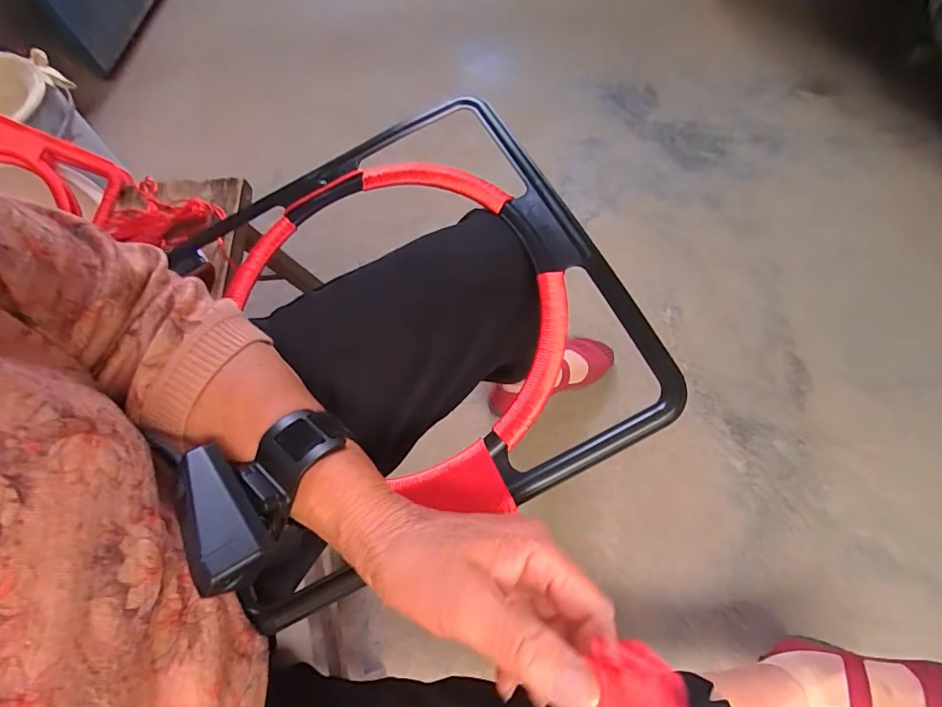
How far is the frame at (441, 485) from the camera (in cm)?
35.3
